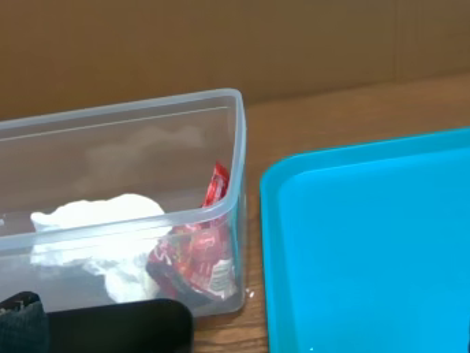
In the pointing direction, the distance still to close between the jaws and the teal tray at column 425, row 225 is 223 millimeters.
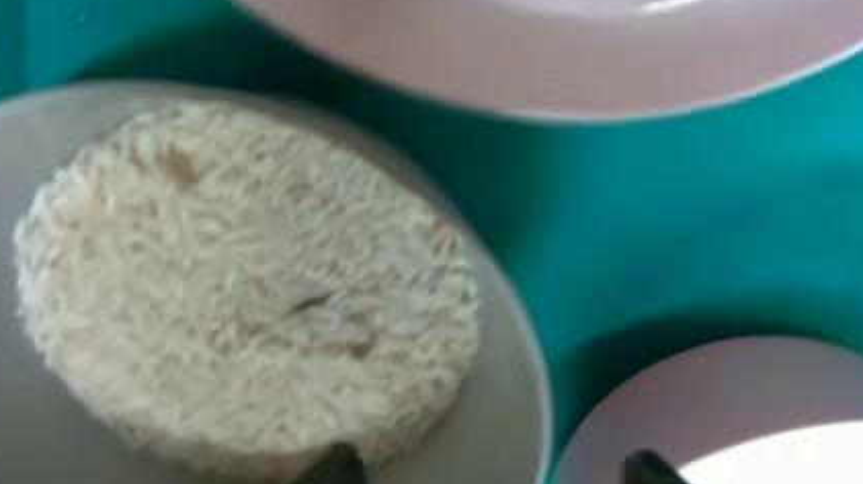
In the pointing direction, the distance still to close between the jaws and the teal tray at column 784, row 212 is 68 millimeters.
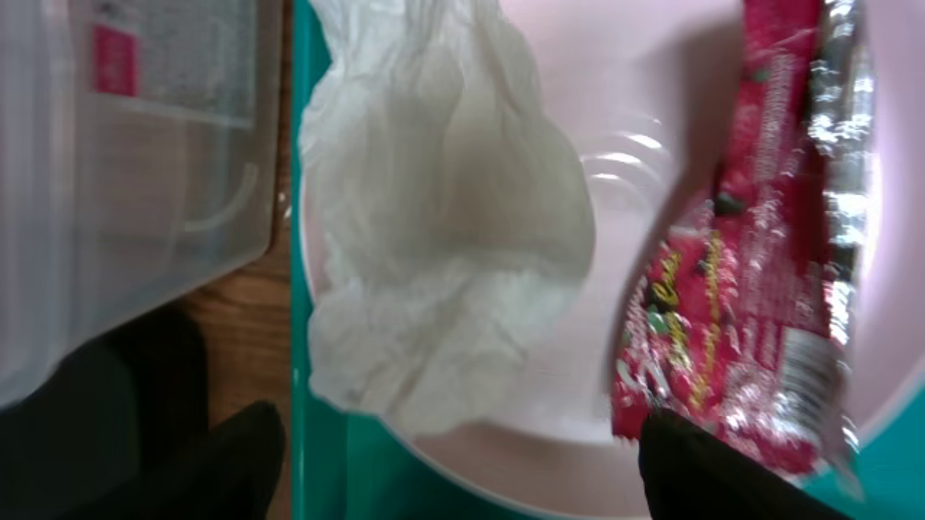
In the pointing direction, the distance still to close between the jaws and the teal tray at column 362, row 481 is 61 millimeters.
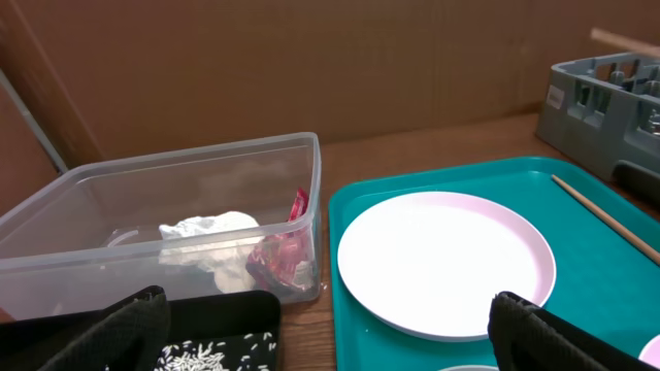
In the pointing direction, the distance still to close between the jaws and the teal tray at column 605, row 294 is 129 millimeters.
